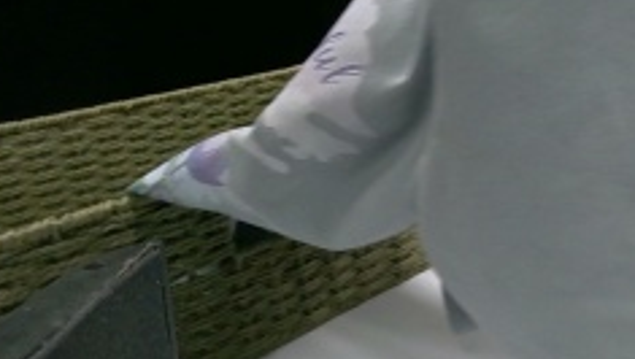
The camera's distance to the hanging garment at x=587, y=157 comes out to 14.4 centimetres.
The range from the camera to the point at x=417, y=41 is 19.1 centimetres.
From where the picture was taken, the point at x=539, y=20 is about 14.0 centimetres away.
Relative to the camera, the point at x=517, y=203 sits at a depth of 15.9 centimetres.
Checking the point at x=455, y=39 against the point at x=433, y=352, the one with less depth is the point at x=455, y=39.
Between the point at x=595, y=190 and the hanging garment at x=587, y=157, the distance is 0.9 centimetres.
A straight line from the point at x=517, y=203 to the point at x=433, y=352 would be 20.2 centimetres long.
